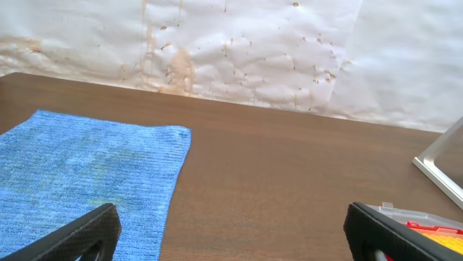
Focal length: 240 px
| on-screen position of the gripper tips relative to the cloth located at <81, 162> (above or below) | below |
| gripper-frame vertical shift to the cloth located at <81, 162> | 12.0 centimeters down |
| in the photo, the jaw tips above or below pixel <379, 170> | below |
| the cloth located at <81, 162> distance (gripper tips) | 32.6 centimeters |
